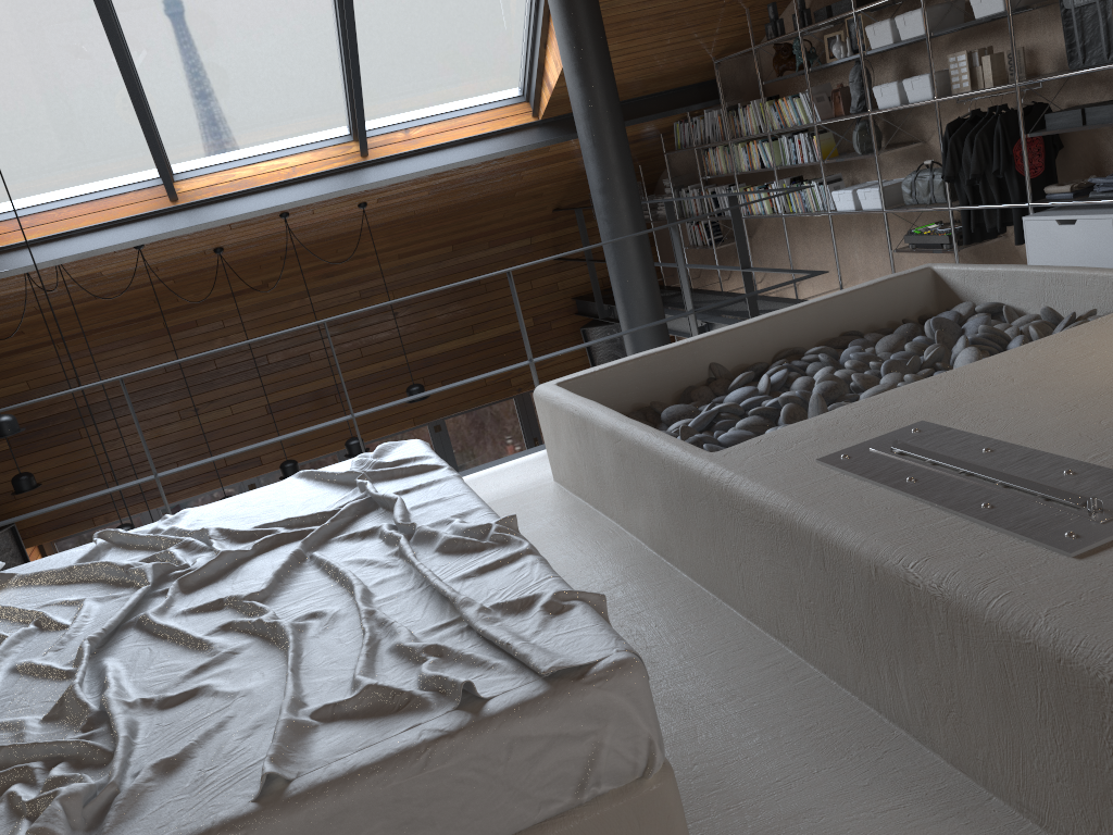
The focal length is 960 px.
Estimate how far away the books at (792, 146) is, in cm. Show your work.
Opposite edges: (793, 134), (793, 165)
Real size ≈ 21.8 cm
Size in pixels = 165 − 134 = 31 px
Distance = focal length × real size / size in pixels = 960 × 21.8 / 31 = 675.1 cm
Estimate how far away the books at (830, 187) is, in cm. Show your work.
Opposite edges: (834, 174), (829, 210)
Real size ≈ 24.4 cm
Size in pixels = √((834 − 829)² + (210 − 174)²) = 36 px
Distance = focal length × real size / size in pixels = 960 × 24.4 / 36 = 650.7 cm
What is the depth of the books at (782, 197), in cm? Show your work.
Opposite edges: (782, 179), (782, 214)
Real size ≈ 25.2 cm
Size in pixels = 214 − 179 = 35 px
Distance = focal length × real size / size in pixels = 960 × 25.2 / 35 = 691.2 cm
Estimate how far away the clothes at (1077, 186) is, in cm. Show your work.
Opposite edges: (1044, 188), (1102, 178)
Real size ≈ 28.5 cm
Size in pixels = √((1102 − 1044)² + (188 − 178)²) = 59 px
Distance = focal length × real size / size in pixels = 960 × 28.5 / 59 = 463.7 cm
